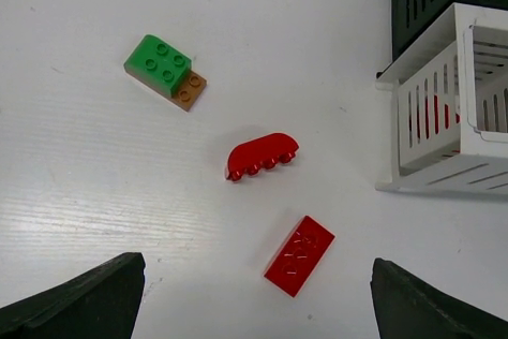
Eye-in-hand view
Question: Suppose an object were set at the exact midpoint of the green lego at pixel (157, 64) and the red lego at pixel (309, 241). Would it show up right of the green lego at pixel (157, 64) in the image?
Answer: Yes.

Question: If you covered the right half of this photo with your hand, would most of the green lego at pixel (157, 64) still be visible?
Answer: Yes.

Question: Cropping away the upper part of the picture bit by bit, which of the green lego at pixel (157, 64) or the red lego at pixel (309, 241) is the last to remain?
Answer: The red lego.

